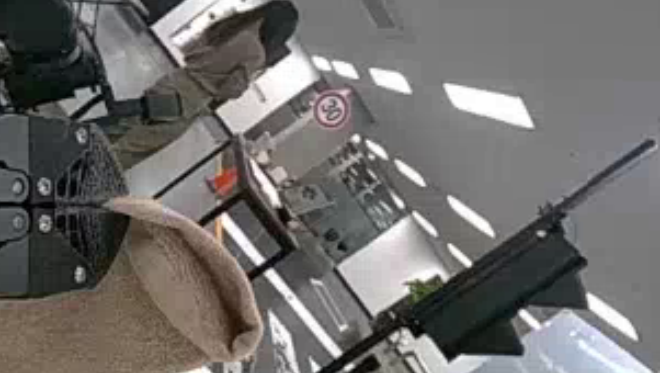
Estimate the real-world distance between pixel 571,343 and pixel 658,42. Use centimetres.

Roughly 166.5 centimetres.

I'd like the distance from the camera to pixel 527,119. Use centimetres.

About 377.0 centimetres.

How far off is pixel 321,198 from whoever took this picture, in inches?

Around 91.1 inches.

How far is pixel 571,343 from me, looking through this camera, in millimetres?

Pixel 571,343 sits about 2534 millimetres away.

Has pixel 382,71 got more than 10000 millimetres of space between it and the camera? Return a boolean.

false

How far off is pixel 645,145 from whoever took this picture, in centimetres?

It's 209.8 centimetres away.

